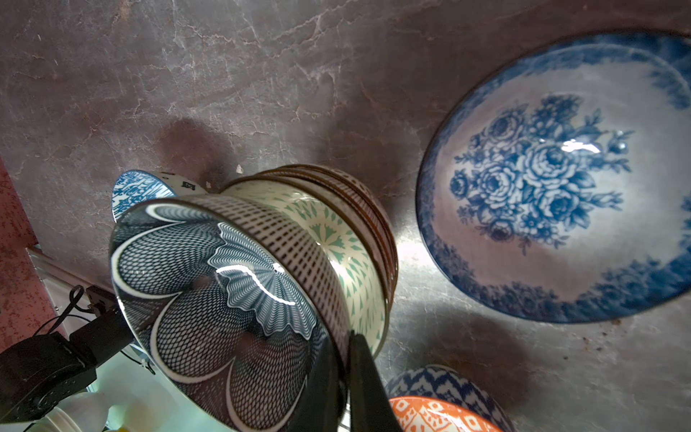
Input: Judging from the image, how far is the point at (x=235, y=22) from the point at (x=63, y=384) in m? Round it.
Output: About 0.45 metres.
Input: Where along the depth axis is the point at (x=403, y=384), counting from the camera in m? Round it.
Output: About 0.19 metres.
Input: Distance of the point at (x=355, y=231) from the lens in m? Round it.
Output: About 0.10 metres.
